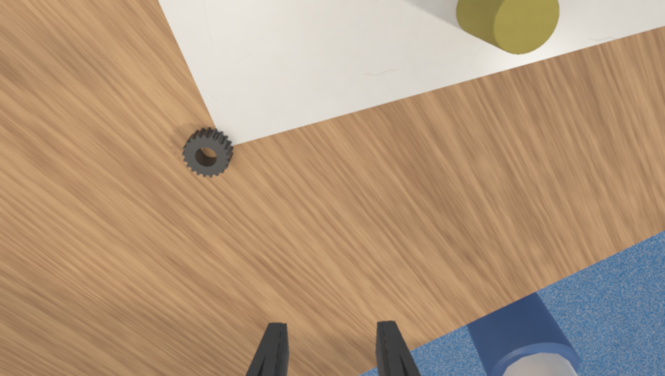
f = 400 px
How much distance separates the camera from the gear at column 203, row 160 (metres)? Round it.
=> 0.28 metres
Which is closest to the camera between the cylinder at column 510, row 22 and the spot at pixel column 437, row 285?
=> The cylinder at column 510, row 22
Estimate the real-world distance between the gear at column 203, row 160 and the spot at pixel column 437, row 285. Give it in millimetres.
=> 230 millimetres
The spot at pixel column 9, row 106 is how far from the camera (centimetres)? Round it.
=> 26 centimetres
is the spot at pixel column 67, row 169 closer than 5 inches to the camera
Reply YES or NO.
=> NO
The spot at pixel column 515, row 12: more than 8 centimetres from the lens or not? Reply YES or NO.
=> YES
